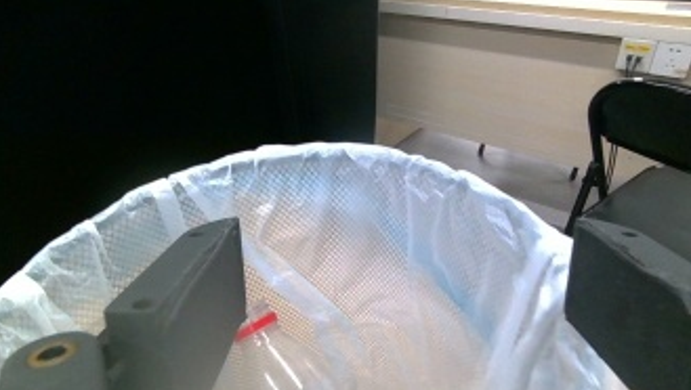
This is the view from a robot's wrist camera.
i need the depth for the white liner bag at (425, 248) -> 0.264 m.
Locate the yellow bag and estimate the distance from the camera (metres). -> No yellow bag visible.
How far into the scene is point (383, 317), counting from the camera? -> 0.318 m.
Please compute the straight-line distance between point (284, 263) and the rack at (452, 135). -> Not in this picture.
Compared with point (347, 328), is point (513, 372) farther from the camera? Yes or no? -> No.
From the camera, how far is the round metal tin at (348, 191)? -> Round metal tin not visible.
